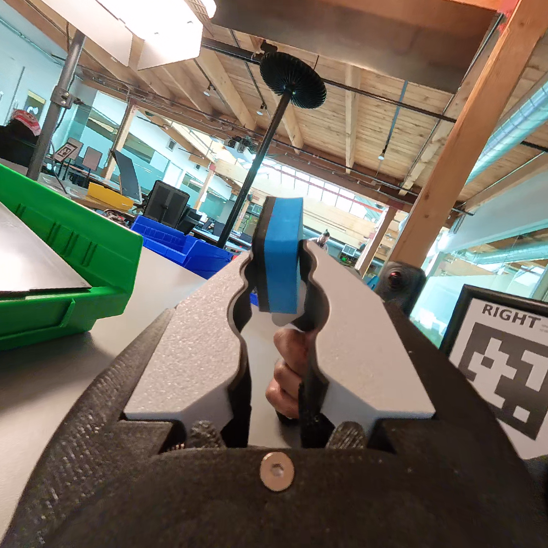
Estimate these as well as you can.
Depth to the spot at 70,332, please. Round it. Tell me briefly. Roughly 10 inches from the viewpoint.
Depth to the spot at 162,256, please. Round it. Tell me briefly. Roughly 29 inches from the viewpoint.
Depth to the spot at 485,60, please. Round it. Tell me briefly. Roughly 92 inches from the viewpoint.
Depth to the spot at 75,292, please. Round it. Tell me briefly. Roughly 9 inches from the viewpoint.
